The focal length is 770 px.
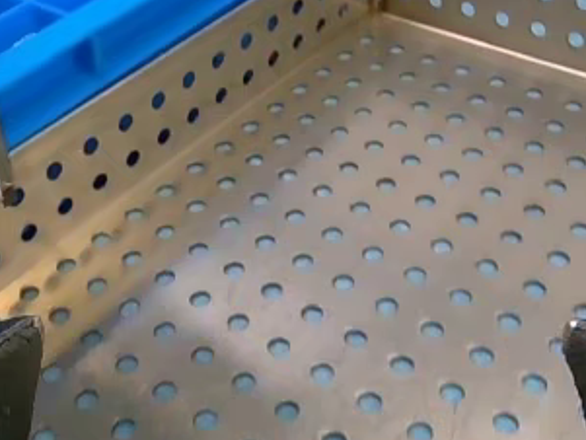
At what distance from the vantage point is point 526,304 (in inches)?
8.74

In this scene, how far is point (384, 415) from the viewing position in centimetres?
19.7

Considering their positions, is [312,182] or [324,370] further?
[312,182]

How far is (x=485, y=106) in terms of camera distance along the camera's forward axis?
0.291 m

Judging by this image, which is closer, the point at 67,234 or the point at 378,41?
the point at 67,234

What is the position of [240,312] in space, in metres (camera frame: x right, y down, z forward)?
(-0.016, 0.027, 0.223)

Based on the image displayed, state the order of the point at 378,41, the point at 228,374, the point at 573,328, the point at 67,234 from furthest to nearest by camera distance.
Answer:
the point at 378,41, the point at 67,234, the point at 228,374, the point at 573,328

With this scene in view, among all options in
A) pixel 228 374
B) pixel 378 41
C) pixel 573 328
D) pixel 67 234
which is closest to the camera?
pixel 573 328

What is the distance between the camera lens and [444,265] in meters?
0.234

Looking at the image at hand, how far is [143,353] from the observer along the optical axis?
0.695 feet

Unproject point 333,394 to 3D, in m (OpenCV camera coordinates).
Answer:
(0.011, 0.046, 0.202)

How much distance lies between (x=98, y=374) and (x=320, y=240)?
8.1 cm

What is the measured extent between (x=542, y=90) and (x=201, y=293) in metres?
0.153

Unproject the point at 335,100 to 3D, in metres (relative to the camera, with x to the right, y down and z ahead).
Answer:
(0.016, -0.045, 0.301)

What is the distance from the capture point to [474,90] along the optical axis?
29.9 centimetres

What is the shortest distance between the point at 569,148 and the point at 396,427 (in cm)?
12.8

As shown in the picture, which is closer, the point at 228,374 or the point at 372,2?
the point at 228,374

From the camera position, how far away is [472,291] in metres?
0.226

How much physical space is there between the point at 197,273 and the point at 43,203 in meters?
0.052

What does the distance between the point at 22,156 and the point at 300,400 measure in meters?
0.105

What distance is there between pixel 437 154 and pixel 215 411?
0.410 feet

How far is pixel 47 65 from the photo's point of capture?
223mm

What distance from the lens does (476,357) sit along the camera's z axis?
212 millimetres
